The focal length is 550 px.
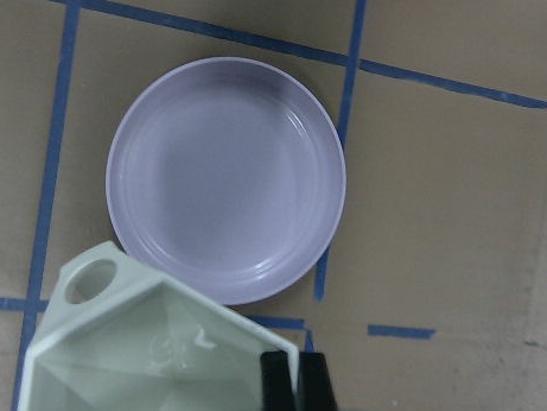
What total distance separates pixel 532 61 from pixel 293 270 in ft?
0.93

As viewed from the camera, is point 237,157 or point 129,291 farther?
point 237,157

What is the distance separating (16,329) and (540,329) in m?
0.45

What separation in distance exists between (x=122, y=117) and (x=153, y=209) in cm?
8.0

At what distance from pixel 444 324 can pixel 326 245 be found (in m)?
0.13

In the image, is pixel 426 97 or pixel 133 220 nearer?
pixel 133 220

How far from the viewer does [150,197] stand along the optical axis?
0.44 m

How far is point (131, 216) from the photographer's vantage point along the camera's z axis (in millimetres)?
432

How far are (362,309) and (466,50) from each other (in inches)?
9.54

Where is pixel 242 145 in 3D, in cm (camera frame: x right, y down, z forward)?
(-2.5, -4.9, 44.7)

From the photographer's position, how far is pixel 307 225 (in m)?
0.46

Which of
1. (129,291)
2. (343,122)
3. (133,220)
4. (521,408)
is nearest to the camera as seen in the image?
(129,291)

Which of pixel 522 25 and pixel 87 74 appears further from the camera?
pixel 522 25

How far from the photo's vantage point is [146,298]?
209 millimetres

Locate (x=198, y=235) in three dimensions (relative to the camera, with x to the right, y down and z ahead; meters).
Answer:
(-0.061, 0.025, 0.447)

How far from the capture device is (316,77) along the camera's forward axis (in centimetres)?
46.1

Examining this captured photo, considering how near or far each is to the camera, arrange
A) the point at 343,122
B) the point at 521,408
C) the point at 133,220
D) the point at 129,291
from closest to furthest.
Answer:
the point at 129,291 → the point at 133,220 → the point at 343,122 → the point at 521,408

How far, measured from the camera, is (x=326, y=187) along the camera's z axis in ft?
1.49

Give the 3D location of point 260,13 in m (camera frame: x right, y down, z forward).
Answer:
(-0.011, -0.160, 0.452)

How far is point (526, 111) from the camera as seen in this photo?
1.608 feet

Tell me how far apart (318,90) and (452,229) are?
16.8 cm

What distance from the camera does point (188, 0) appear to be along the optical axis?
17.50 inches

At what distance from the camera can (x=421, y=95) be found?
1.555 ft
